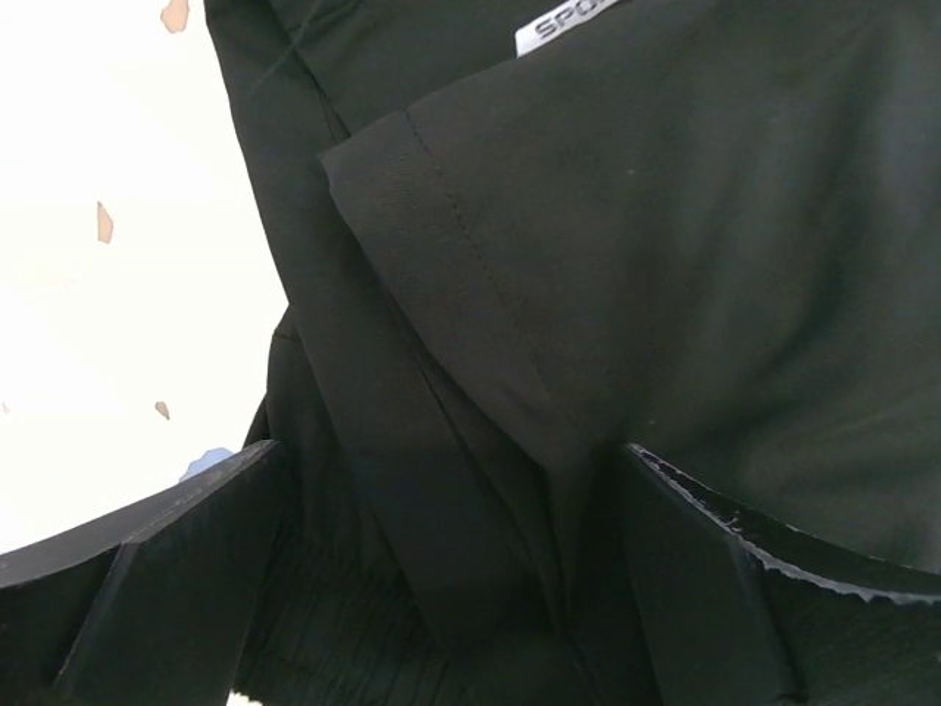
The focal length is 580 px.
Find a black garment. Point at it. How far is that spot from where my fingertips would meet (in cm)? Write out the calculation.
Where the fingertips would meet: at (448, 452), depth ~ 14.8 cm
Black garment: at (652, 231), depth ~ 12.6 cm
Forward = object depth - fingertip depth = 12.6 - 14.8 = -2.2 cm
Right of the fingertips ~ 4.6 cm
Down from the fingertips ~ -5.2 cm
Distance = sqrt(forward**2 + right**2 + down**2) = sqrt((-2.2)**2 + 4.6**2 + (-5.2)**2) = 7.3 cm
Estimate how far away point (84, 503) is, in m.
0.16
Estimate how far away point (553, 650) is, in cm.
12.9
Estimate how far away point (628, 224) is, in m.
0.13
